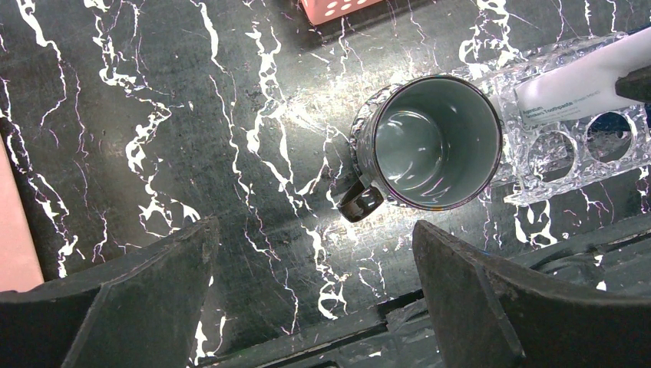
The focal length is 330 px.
Question: Say whether the surface at 536,288 sits closer to the lens than the surface at 539,74 does. Yes or no?
Answer: Yes

Question: What depth would a depth sensor at the camera report for the surface at 103,73? Measure in cm.
Answer: 29.0cm

Question: the depth at the surface at 345,68? Measure in cm.
Answer: 30.3cm

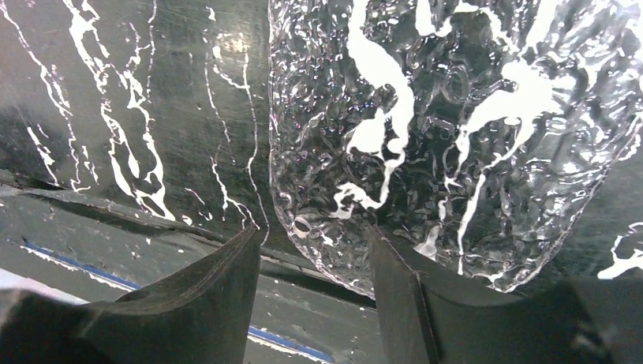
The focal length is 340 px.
Question: Say whether the surface at 338,77 sits closer to the lens than the surface at 220,324 does. Yes or no?
Answer: No

Question: What depth would a depth sensor at the camera report for the surface at 46,95? Measure in cm.
Answer: 18.8cm

Question: the depth at the surface at 173,88? Measure in cm.
Answer: 15.4cm

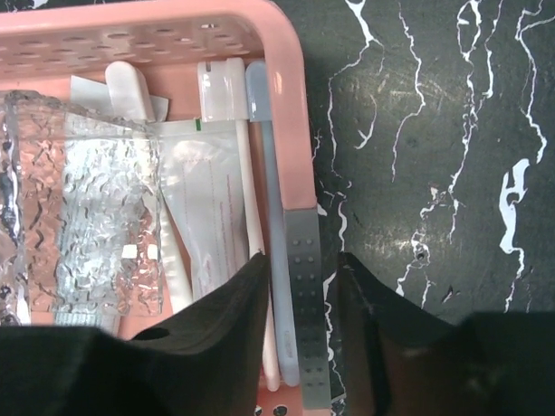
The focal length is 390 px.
Question: Say whether the surface at 514,326 sits closer to the lens than the surface at 541,55 does. Yes or no?
Answer: Yes

Question: What depth would a depth sensor at the camera report for the surface at 35,295? Measure in cm.
Answer: 19.7cm

Question: the depth at the surface at 113,286? Measure in cm.
Answer: 20.9cm

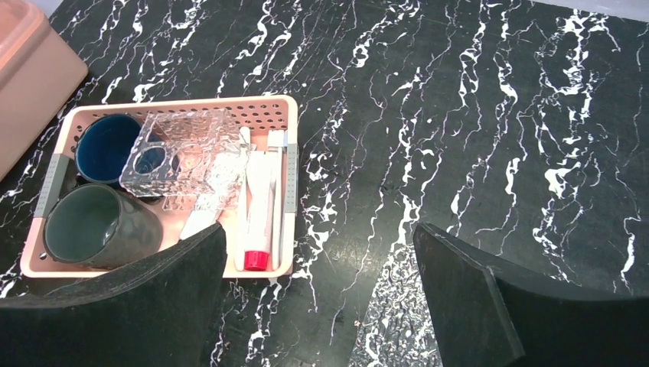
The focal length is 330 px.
Question: Say whether the surface at 138,28 sits closer to the lens than the surface at 591,119 does. Yes or no?
Answer: No

Question: What depth would a depth sensor at the camera report for the surface at 239,37? Measure in cm.
Answer: 53.9cm

Question: the depth at the surface at 343,69? Measure in cm.
Answer: 49.9cm

